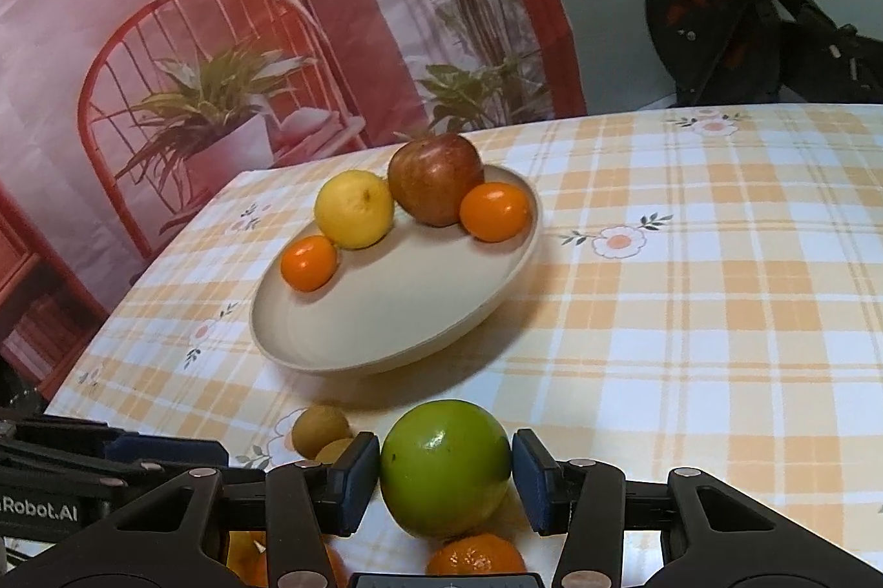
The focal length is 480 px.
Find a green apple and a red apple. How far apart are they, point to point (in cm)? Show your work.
Green apple: at (447, 450), depth ≈ 13.0 cm
Red apple: at (433, 173), depth ≈ 29.3 cm
Gap in the image plane ≈ 13.1 cm
Depth gap = 29.3 - 13.0 = 16.3 cm
Total distance = sqrt(gap in the image plane^2 + depth gap^2) = sqrt(13.1^2 + 16.3^2) = 20.9 cm
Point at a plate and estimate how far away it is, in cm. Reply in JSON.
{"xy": [401, 299], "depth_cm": 29.1}
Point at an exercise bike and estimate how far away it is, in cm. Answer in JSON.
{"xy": [734, 28], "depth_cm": 83.9}
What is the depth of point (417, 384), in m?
0.245
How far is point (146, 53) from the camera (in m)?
0.508
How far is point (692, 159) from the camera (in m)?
0.295
